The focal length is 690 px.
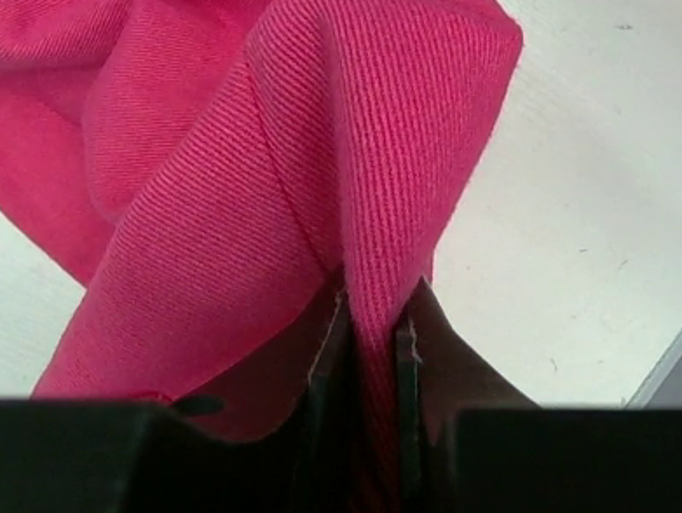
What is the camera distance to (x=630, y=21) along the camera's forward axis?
12.06 inches

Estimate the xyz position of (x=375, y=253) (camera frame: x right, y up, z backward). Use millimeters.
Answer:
(6, 1, -113)

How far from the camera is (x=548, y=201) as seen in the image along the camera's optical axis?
0.335m

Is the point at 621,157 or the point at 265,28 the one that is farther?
the point at 621,157

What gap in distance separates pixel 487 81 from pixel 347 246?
0.046m

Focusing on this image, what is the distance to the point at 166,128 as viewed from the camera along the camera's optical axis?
0.791ft

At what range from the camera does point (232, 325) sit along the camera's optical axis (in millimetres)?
149

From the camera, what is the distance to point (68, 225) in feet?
0.992

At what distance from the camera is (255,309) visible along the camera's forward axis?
0.147 m

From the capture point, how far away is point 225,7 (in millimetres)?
237

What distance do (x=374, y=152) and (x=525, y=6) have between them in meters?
0.227

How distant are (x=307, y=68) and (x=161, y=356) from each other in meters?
0.071

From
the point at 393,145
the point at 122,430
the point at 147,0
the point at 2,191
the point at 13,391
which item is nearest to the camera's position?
the point at 122,430

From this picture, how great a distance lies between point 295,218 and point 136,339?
0.147 feet

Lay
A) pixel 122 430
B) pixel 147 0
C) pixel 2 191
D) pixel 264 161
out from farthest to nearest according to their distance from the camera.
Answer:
pixel 2 191
pixel 147 0
pixel 264 161
pixel 122 430

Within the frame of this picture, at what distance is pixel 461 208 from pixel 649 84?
0.364 ft

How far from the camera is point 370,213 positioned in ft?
0.372

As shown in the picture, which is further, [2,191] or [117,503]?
[2,191]

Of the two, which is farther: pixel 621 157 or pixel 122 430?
pixel 621 157

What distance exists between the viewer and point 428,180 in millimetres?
117

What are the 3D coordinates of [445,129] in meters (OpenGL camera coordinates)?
(0.019, 0.023, -0.121)

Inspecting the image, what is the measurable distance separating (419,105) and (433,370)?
0.050m

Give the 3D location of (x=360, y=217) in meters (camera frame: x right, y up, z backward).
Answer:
(0.003, 0.007, -0.114)
